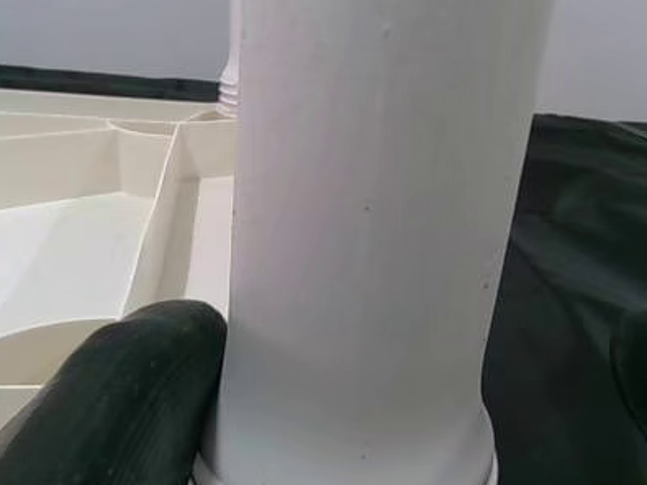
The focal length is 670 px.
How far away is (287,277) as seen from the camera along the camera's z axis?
73 mm

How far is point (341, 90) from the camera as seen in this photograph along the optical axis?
6.3cm

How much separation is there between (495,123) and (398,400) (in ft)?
0.107

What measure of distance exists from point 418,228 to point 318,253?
0.035 ft

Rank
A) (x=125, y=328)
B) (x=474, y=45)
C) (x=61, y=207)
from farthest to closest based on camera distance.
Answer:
(x=61, y=207)
(x=125, y=328)
(x=474, y=45)

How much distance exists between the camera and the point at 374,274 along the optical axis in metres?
0.069

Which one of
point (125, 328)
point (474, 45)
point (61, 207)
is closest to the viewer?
point (474, 45)

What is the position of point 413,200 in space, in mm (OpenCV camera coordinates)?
(9, -4, 66)

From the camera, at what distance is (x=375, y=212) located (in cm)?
6.7

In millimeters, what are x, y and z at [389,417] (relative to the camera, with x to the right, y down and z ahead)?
(8, 20, 75)

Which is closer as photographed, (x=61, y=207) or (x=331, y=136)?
(x=331, y=136)

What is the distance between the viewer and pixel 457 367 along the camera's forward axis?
76 millimetres

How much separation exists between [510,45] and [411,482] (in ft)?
0.165

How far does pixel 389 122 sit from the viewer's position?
63 mm

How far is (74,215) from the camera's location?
319mm

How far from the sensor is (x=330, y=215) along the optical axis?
0.222 ft

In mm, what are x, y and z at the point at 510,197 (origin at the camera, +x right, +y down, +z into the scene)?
(21, -5, 72)

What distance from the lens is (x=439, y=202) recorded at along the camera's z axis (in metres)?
0.066

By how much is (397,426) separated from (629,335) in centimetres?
3.9

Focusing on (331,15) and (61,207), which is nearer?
(331,15)

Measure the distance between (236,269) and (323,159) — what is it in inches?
0.78
